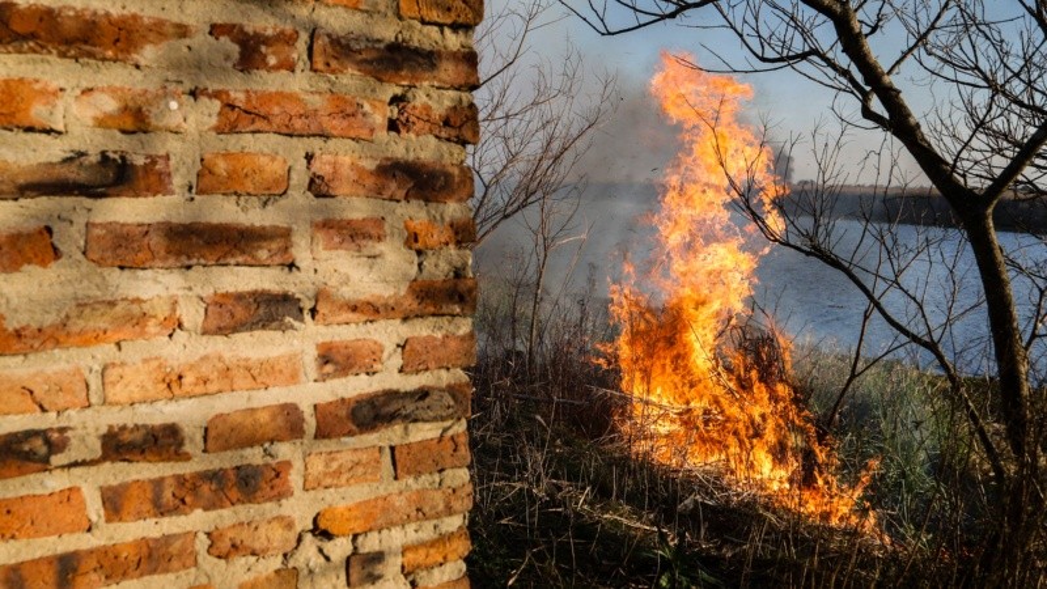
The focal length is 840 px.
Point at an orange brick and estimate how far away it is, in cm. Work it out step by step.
Location: (186, 244)
Opposite edges: (87, 244), (291, 246)
Size in the image = √((291 − 87)² + (246 − 244)²) = 204 px
Real size ≈ 22.3 cm
Distance = focal length × real size / size in the image = 840 × 22.3 / 204 = 91.8 cm
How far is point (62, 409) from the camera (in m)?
0.89
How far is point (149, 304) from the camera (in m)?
0.91
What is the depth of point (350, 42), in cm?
97.8
